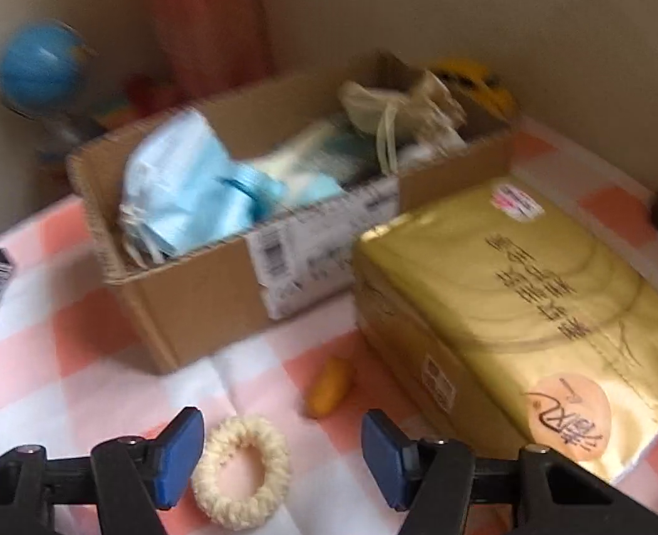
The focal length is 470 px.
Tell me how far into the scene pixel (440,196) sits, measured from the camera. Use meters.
Its depth is about 0.234 meters.
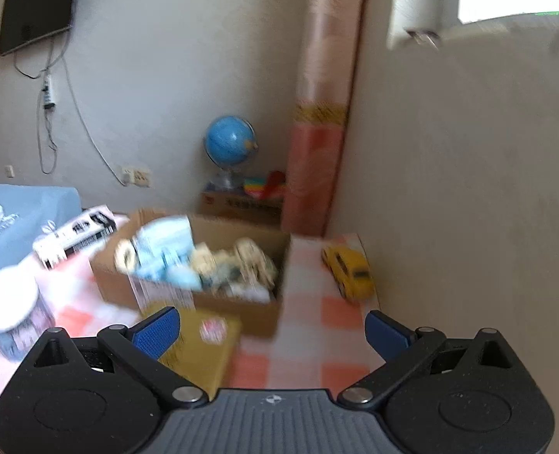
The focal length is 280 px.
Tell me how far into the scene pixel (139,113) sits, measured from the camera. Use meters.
Its depth is about 1.169 meters.
